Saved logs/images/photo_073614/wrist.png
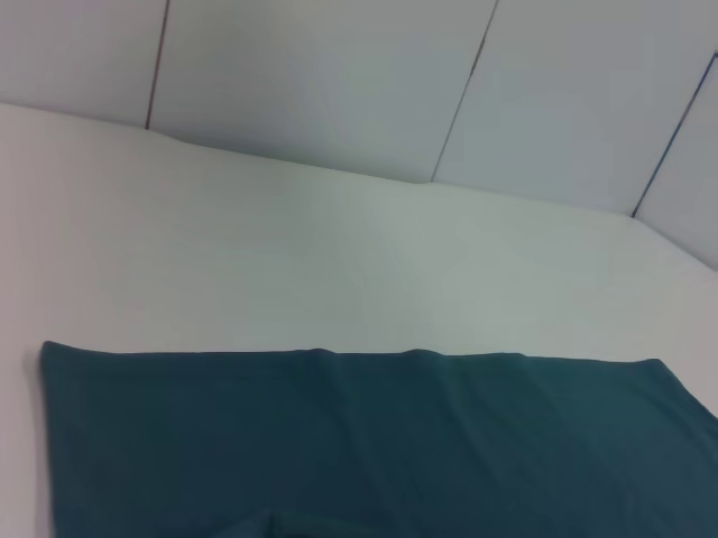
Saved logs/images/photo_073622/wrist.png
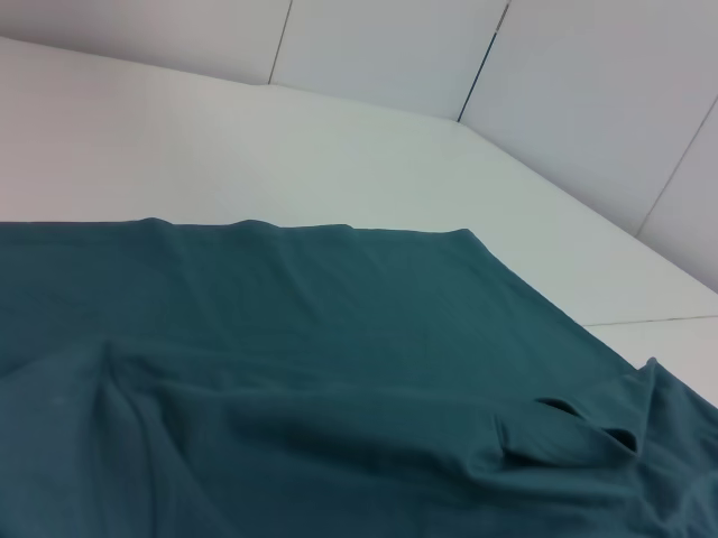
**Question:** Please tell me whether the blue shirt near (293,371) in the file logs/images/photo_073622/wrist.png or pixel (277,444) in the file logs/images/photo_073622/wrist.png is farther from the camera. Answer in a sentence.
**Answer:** When the blue shirt near (293,371) in the file logs/images/photo_073622/wrist.png and pixel (277,444) in the file logs/images/photo_073622/wrist.png are compared by camera distance, the farther is the blue shirt near (293,371) in the file logs/images/photo_073622/wrist.png.

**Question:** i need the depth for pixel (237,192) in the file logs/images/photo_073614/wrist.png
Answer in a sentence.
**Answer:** The distance from the camera to pixel (237,192) in the file logs/images/photo_073614/wrist.png is 723 mm.

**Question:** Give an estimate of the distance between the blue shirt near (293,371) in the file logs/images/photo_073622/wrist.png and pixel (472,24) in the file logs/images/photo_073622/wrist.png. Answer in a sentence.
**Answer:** The distance from the blue shirt near (293,371) in the file logs/images/photo_073622/wrist.png to pixel (472,24) in the file logs/images/photo_073622/wrist.png is 871 mm.

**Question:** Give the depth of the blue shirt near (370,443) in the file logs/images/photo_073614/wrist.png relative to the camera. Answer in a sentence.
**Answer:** Relative to the camera, the blue shirt near (370,443) in the file logs/images/photo_073614/wrist.png sits at a depth of 420 mm.

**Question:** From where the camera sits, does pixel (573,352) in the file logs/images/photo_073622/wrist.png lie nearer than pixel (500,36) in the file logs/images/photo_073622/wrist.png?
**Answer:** yes

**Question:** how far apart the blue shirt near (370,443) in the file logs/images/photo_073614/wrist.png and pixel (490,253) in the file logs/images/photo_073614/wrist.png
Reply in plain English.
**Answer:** Straight-line distance, the blue shirt near (370,443) in the file logs/images/photo_073614/wrist.png to pixel (490,253) in the file logs/images/photo_073614/wrist.png: 413 mm.

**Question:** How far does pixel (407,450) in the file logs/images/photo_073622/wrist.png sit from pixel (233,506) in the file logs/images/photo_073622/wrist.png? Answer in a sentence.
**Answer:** In the real scene, pixel (233,506) in the file logs/images/photo_073622/wrist.png and pixel (407,450) in the file logs/images/photo_073622/wrist.png are separated by 116 mm, point to point.

